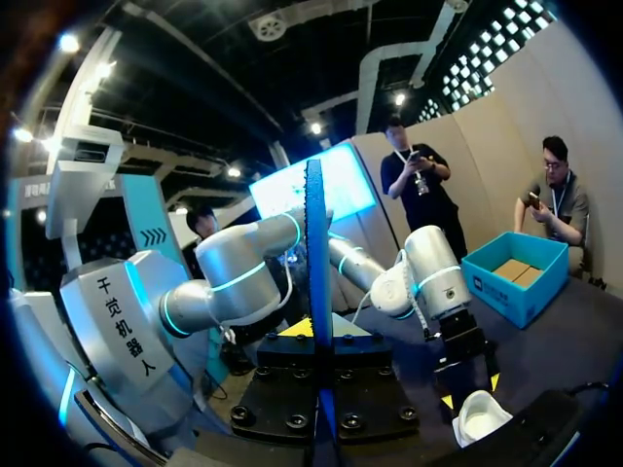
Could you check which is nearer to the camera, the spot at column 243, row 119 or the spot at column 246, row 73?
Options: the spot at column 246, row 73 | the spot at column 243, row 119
the spot at column 246, row 73
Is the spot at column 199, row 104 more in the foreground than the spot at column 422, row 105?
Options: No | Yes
Yes
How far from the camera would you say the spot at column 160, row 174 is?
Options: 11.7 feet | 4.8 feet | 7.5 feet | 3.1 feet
11.7 feet
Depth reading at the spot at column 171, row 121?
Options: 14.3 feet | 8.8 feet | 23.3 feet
8.8 feet
